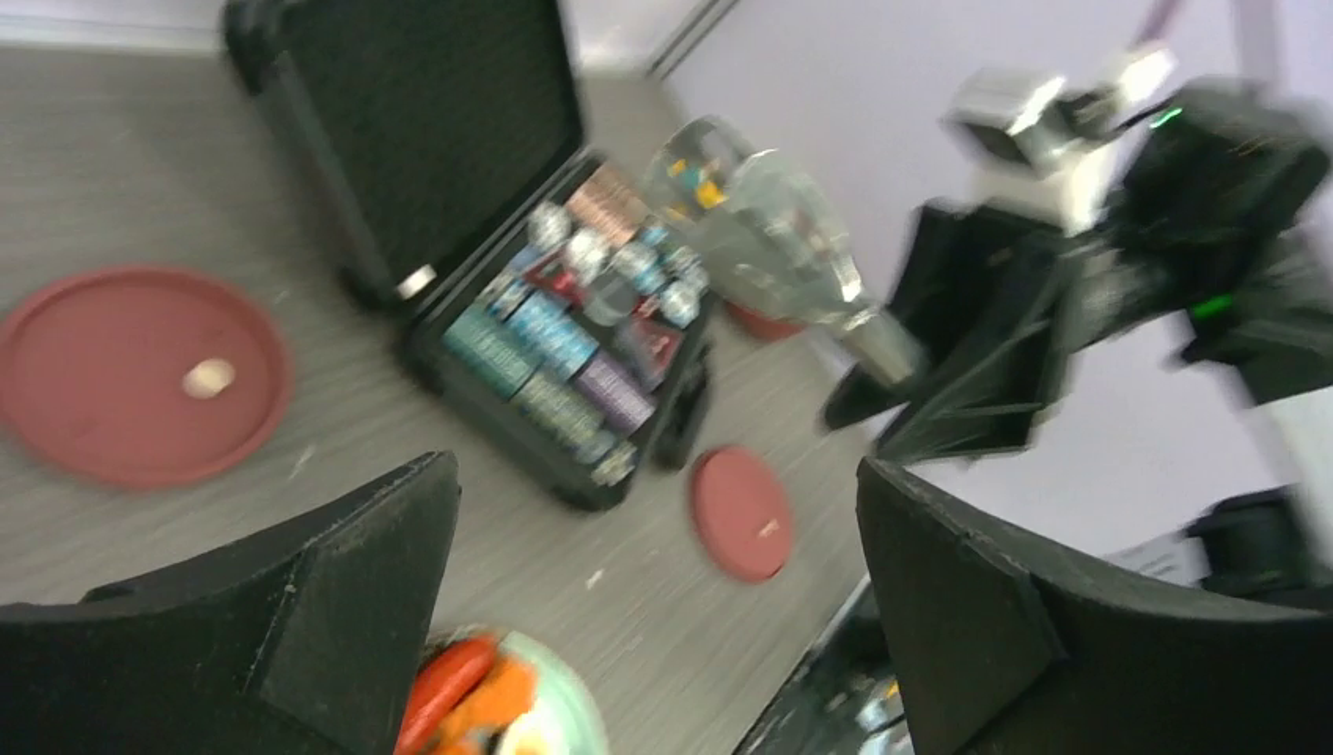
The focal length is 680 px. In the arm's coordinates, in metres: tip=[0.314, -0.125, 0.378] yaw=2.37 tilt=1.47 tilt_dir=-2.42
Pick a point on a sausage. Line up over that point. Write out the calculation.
Sausage: at (456, 672)
Going straight down, the gripper lands at: (284, 679)
Offset right in the image ≈ 0.090 m
Offset up in the image ≈ 0.009 m
Image right, in the arm's axes = (cos(yaw), sin(yaw)) = (cos(2.37), sin(2.37)) = (-0.717, 0.697)
Image up, in the arm's axes = (-sin(yaw), cos(yaw)) = (-0.697, -0.717)
Move = offset right × image right + offset up × image up = 0.090 × (-0.717, 0.697) + 0.009 × (-0.697, -0.717) = (-0.071, 0.056) m
Goal = tip + move = (0.314, -0.125) + (-0.071, 0.056) = (0.243, -0.069) m
Distance to move = √((-0.071)² + 0.056²) = 0.090 m
Lined up before moving (within 0.02 m)? 0.090 ≥ 0.02, so no
